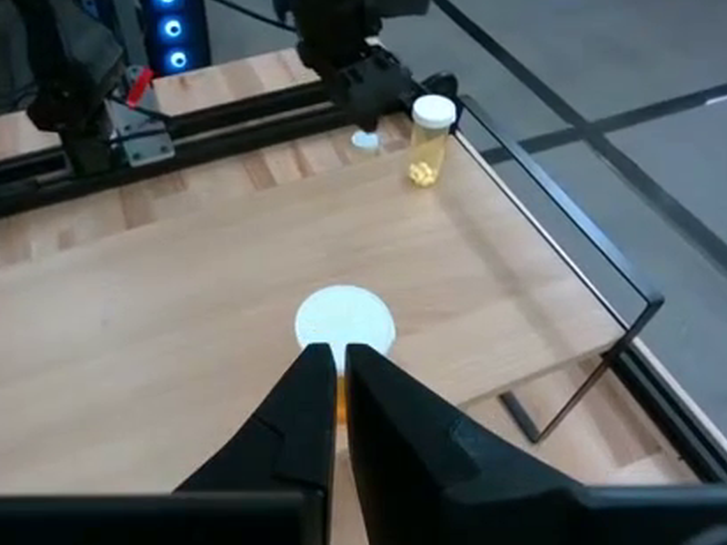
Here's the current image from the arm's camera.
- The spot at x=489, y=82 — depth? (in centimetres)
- The depth is 222.1 cm.
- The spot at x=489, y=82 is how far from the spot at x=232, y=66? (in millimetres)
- Straight line: 1667 mm.
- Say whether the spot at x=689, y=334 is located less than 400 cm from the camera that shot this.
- yes
